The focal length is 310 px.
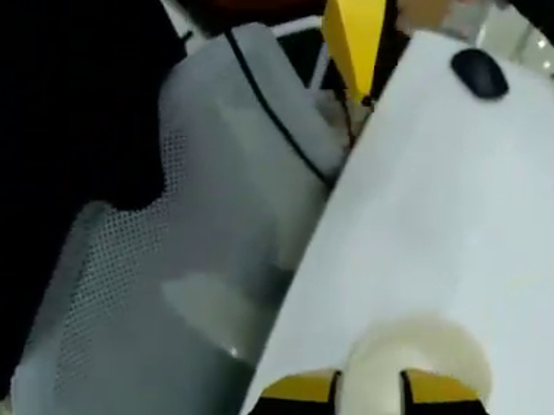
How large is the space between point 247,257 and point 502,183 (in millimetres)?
262

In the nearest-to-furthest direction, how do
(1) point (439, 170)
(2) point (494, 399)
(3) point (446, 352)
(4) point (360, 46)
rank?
(4) point (360, 46)
(3) point (446, 352)
(2) point (494, 399)
(1) point (439, 170)

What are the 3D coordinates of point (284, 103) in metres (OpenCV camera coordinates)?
(0.003, -0.086, 0.247)

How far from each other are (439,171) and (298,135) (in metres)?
0.145

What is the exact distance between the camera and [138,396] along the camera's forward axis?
198 mm

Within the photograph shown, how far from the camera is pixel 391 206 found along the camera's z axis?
0.272m

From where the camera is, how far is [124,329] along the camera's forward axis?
7.59 inches

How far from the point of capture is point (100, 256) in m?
0.176

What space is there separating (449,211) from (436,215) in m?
0.015

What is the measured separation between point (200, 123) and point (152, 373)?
0.190m

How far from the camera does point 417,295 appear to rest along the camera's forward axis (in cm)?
22.9

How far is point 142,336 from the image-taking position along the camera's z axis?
0.669 feet

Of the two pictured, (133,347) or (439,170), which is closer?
(133,347)

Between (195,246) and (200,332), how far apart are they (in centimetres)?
7.5

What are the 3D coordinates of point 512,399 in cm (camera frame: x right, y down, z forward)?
(18.4, 16.2, 16.4)

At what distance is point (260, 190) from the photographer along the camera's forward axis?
257mm

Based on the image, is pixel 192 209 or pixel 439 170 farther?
pixel 439 170

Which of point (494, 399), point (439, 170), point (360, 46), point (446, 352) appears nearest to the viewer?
point (360, 46)

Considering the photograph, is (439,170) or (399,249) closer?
(399,249)

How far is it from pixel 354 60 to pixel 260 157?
6.46 inches

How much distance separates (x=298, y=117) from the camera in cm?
26.3

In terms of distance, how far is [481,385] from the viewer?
4.11 inches

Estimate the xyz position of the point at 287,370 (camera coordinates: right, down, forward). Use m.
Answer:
(0.002, 0.130, 0.228)
